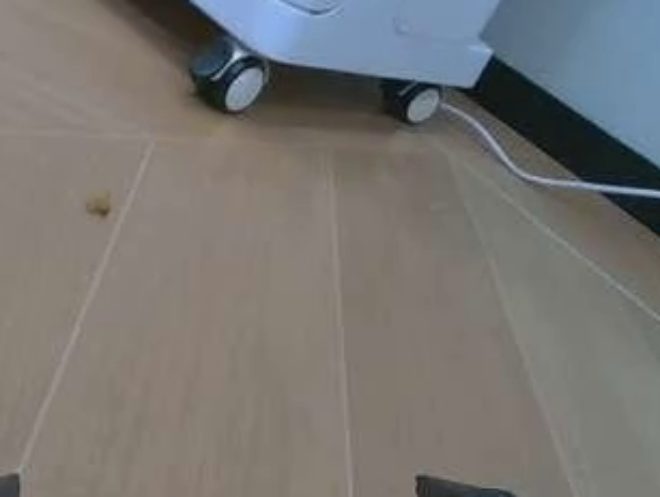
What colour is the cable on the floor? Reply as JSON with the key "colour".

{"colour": "white"}

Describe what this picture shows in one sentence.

A light brown floor with pale lines across it, a small yellowish-brown bit lying on the left, and the bottom of a pale appliance on caster wheels near a wall, with a cable running along the floor.

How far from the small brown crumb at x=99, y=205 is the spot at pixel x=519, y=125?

73.8 centimetres

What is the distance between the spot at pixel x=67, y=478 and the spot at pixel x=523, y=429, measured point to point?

29.4 centimetres

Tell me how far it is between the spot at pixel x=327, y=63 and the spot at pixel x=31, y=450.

47.1 centimetres

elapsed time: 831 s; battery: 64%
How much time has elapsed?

831 s

